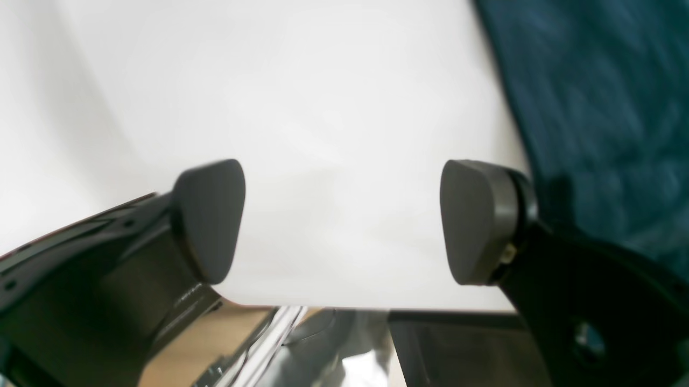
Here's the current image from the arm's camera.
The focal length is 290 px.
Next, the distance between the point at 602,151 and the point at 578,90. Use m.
0.032
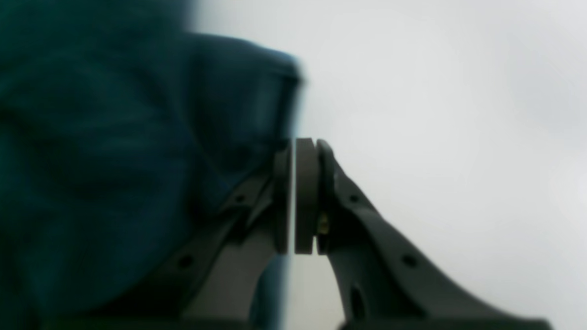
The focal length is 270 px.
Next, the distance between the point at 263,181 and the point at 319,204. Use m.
0.022
